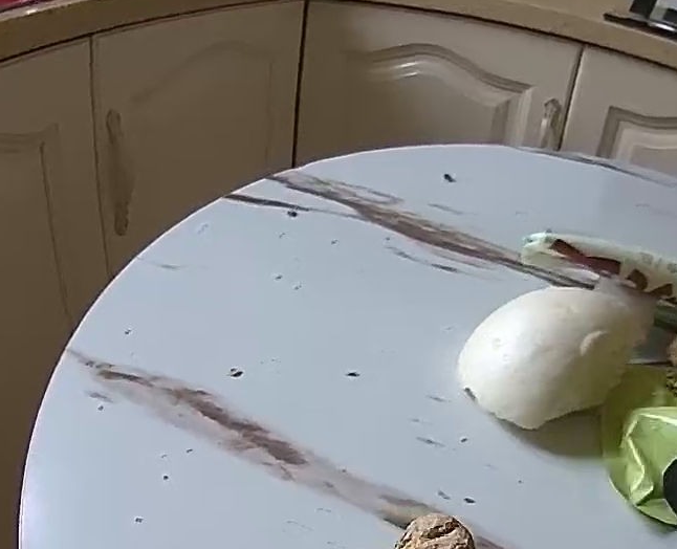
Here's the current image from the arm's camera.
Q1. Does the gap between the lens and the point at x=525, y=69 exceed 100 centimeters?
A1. Nope.

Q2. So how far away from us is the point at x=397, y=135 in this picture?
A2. 91.9 centimeters.

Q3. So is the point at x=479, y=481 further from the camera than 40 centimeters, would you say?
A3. Nope.

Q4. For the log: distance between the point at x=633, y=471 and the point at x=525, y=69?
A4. 70.6 centimeters.

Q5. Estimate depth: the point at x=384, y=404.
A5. 22.6 centimeters.

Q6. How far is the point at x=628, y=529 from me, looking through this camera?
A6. 17.8 centimeters.

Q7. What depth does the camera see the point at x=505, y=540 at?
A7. 17.4 centimeters.

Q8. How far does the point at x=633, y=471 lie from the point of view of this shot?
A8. 19.5 centimeters.

